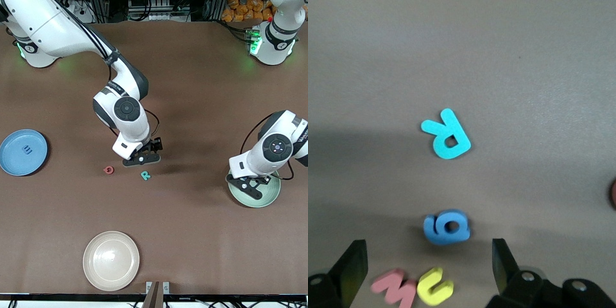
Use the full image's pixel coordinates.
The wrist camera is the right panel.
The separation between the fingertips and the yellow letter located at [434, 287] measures 56 mm.
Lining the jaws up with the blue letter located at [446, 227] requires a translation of 11 mm right and 0 mm up.
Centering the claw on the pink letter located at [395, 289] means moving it 28 mm left and 48 mm down.
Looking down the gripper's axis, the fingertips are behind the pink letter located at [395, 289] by 24 mm.
